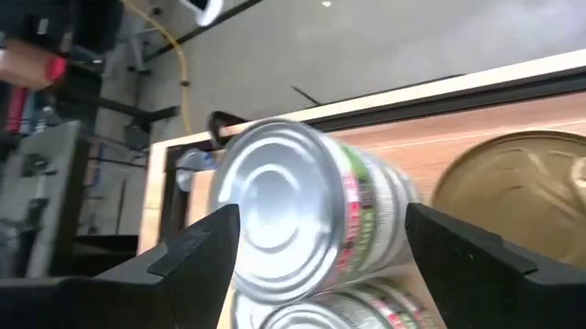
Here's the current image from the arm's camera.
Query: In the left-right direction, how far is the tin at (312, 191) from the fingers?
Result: 0.5cm left.
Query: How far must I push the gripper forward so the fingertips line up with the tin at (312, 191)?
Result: 1.7cm.
